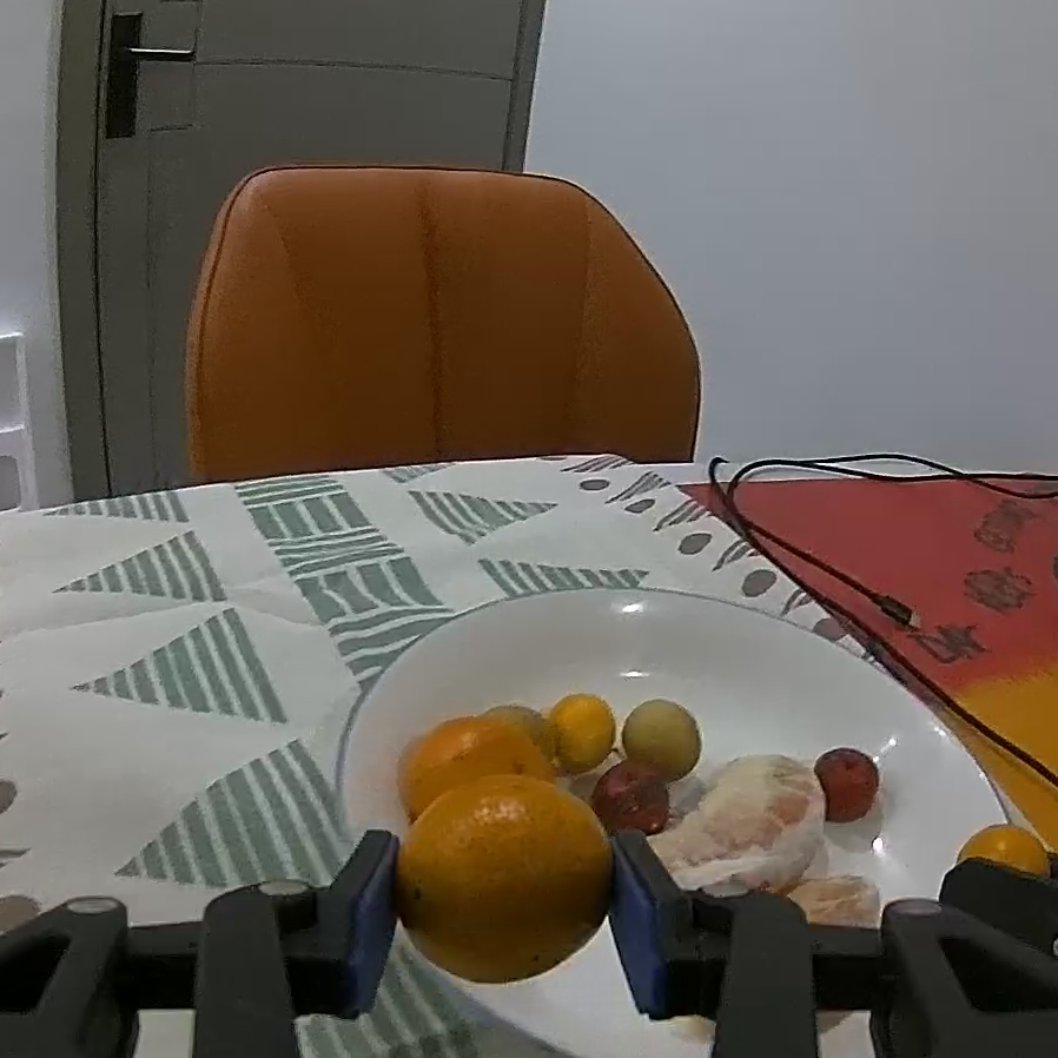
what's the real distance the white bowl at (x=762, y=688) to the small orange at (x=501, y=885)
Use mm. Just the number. 209
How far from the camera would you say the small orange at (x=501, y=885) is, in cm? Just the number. 12.5
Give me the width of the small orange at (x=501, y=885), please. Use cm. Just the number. 3.2
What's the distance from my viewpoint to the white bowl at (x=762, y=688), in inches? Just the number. 12.2
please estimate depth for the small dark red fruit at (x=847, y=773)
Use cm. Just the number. 27.1
